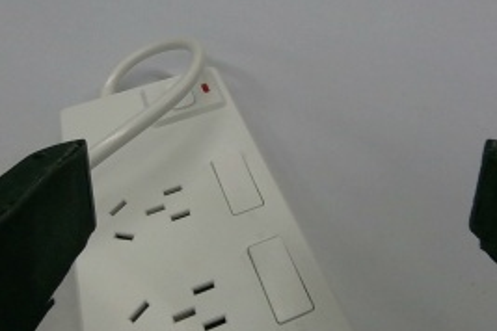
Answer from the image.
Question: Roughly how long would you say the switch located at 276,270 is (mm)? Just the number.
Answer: 28

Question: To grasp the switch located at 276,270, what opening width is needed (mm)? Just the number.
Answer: 13

